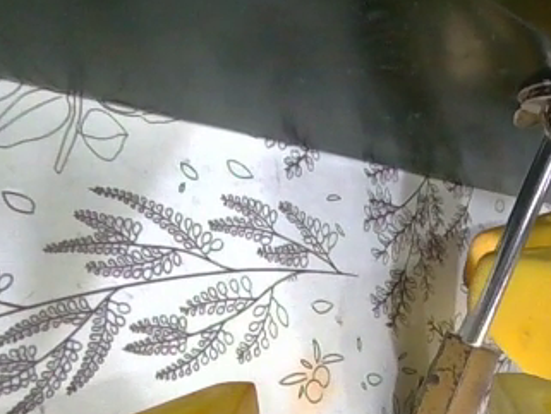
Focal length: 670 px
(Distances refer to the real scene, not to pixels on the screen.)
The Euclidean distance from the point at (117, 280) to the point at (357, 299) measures 6.3cm.
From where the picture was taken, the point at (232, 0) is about 9.6cm away.
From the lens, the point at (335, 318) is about 15.8cm away.
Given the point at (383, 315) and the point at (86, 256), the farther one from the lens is the point at (383, 315).
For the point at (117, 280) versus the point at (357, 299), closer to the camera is the point at (117, 280).
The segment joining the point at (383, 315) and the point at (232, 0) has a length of 9.9cm.
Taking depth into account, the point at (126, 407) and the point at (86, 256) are 2.7cm apart.
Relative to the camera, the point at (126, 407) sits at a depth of 12.1cm.
